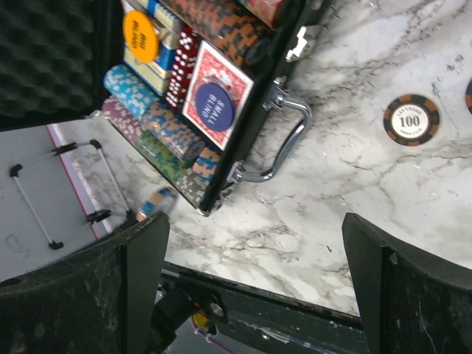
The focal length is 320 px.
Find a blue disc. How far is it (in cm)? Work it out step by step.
Location: (212, 101)
Opposite edges: (203, 84), (226, 130)
Span in the image = √((226 − 203)² + (130 − 84)²) = 51 px
Actual span ≈ 4.7 cm
Depth = focal length × actual span / span in the image = 320 × 4.7 / 51 = 29.5 cm
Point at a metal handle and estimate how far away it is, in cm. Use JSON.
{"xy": [280, 101], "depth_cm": 26.5}
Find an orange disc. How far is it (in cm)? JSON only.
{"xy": [139, 31], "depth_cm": 31.2}
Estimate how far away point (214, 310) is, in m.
0.57
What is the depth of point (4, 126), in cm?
37.4
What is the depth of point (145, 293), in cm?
11.9
